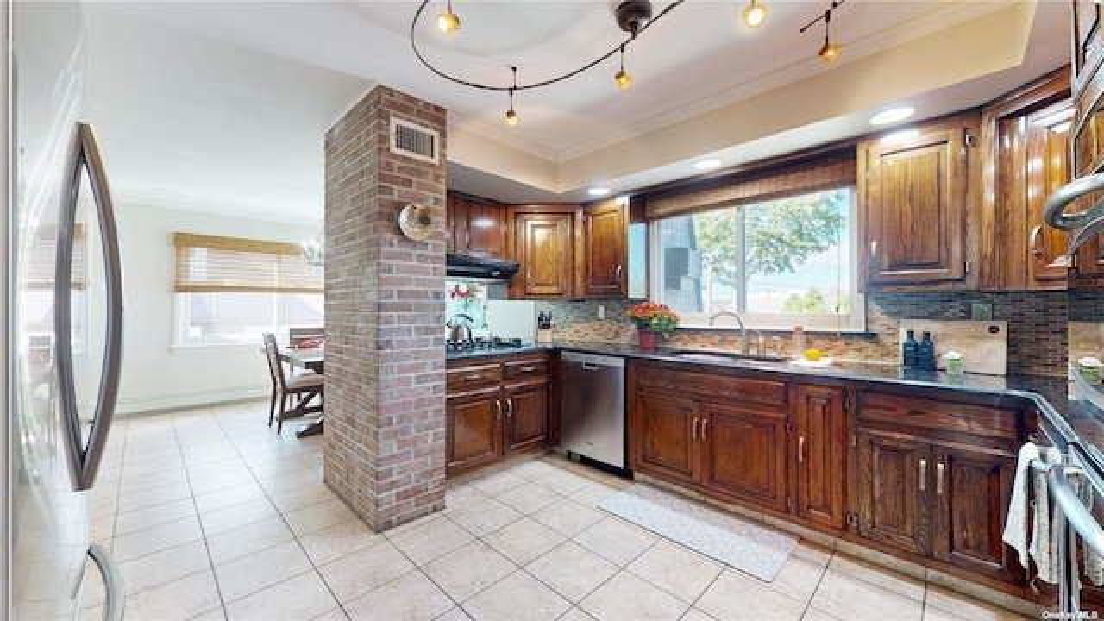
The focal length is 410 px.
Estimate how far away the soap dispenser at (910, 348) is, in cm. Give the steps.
Edges: (910, 329), (911, 368)
Physical size ~ 21.2 cm
Size in pixels = sqrt((911 - 910)**2 + (368 - 329)**2) = 39 px
Depth = focal length * physical size / size in pixels = 410 * 21.2 / 39 = 222.9 cm
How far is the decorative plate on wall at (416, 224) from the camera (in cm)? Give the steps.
Edges: (397, 222), (436, 222)
Physical size ~ 21.9 cm
Size in pixels = 436 - 397 = 39 px
Depth = focal length * physical size / size in pixels = 410 * 21.9 / 39 = 230.2 cm
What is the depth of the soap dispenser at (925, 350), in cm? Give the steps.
Edges: (925, 330), (927, 370)
Physical size ~ 21.9 cm
Size in pixels = sqrt((927 - 925)**2 + (370 - 330)**2) = 40 px
Depth = focal length * physical size / size in pixels = 410 * 21.9 / 40 = 224.5 cm
